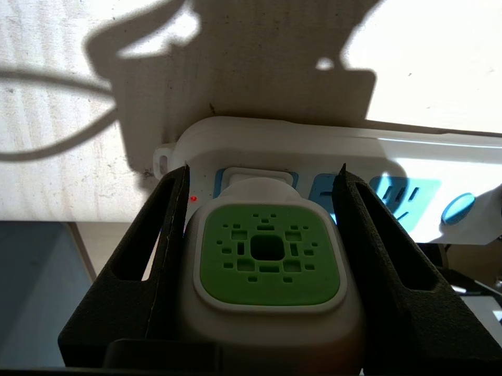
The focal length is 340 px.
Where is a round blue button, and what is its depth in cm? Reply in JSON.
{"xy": [459, 208], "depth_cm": 16.0}
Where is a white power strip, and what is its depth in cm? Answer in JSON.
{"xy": [440, 176], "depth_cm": 14.7}
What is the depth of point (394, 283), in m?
0.069
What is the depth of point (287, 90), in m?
0.157
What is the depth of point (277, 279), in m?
0.076
